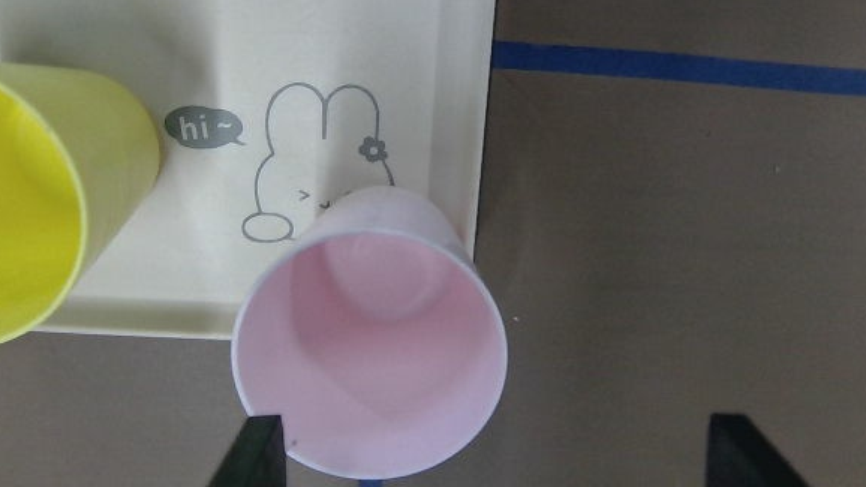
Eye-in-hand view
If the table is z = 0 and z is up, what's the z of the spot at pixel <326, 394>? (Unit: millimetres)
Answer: Its height is 56 mm.
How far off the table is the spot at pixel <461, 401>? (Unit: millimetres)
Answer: Its height is 71 mm.
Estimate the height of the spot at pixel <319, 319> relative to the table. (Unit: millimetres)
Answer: Its height is 23 mm.
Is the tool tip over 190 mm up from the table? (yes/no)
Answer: No
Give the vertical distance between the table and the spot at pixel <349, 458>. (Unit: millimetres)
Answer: It's 80 mm up.
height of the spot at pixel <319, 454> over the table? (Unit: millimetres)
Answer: Its height is 82 mm.
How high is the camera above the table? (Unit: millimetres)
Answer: It's 261 mm up.
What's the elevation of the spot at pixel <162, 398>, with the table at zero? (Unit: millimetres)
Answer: Its height is 0 mm.
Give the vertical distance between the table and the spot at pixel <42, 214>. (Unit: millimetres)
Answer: It's 19 mm up.
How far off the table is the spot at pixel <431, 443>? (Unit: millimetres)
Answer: It's 79 mm up.
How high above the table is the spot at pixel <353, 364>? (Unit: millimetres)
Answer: It's 35 mm up.
